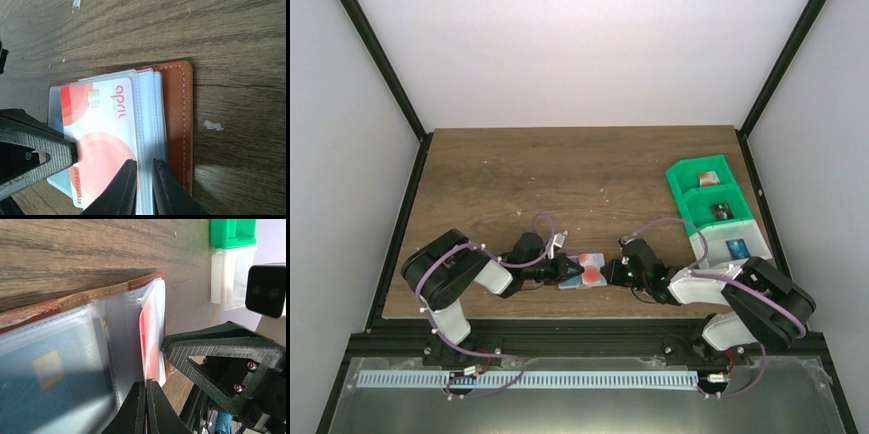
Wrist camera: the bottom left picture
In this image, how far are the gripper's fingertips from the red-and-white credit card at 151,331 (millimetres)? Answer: 36 mm
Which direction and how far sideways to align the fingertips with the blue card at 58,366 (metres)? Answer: 0.035 m to the left
